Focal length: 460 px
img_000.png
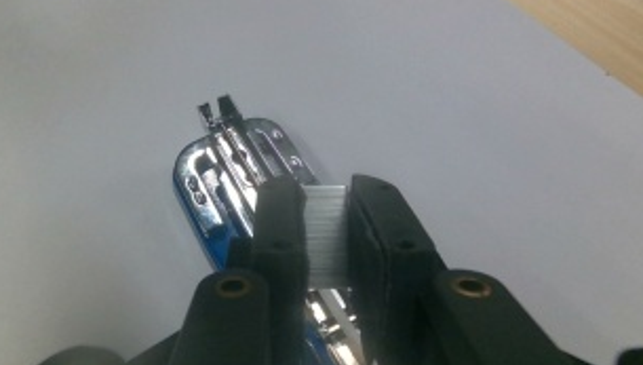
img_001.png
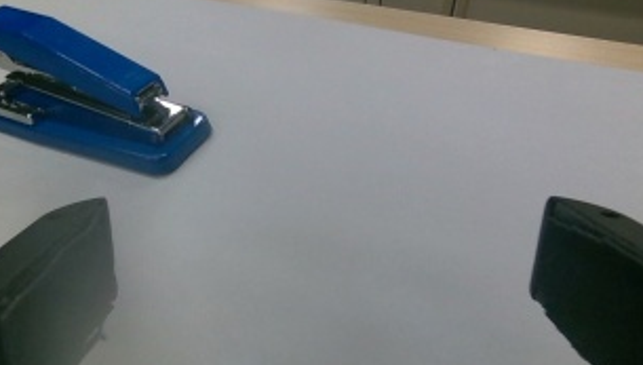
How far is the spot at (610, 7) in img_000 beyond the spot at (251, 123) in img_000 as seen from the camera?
It's 10.7 centimeters farther away.

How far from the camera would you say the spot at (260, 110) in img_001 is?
Somewhere near 27.1 centimeters.

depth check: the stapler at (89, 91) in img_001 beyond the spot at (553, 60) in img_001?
No

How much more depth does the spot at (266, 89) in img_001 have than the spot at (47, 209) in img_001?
Close to 8.6 centimeters.

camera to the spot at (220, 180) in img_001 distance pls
It's about 22.1 centimeters away.

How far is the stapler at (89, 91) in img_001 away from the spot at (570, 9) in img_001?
Just about 140.3 centimeters.

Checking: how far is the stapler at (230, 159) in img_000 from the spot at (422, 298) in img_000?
About 13.0 centimeters, straight-line.

